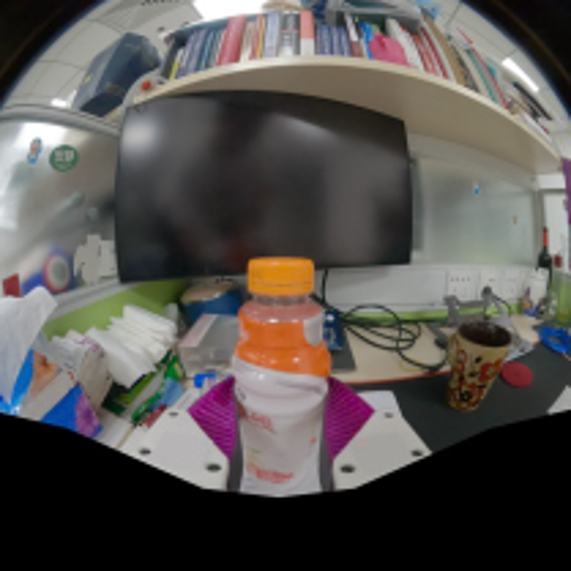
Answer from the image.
(1) Which of the surface at (424, 304) and the monitor at (260, 181) is the camera farther from? Reply in plain English.
Solution: The surface at (424, 304) is deeper.
(2) depth check: the surface at (206, 367) vs the surface at (402, 187), which is farther
Reply in plain English.
Solution: It's the surface at (402, 187).
(3) Between the surface at (83, 266) and the surface at (135, 206), how much farther out is the latter? Reply in plain English.
Solution: About 0.05 metres.
(4) Any idea how far the surface at (151, 143) is from the surface at (83, 266)? Reply in plain English.
Solution: Around 0.23 metres, point to point.
(5) camera to the desk at (386, 361) distance pls
Reply in plain English.
Solution: Roughly 0.38 metres.
(6) Camera distance of the surface at (151, 143)? Reply in plain English.
Solution: It's 0.29 metres away.
(7) distance camera the surface at (282, 154)
Reply in plain English.
Solution: Somewhere near 0.35 metres.
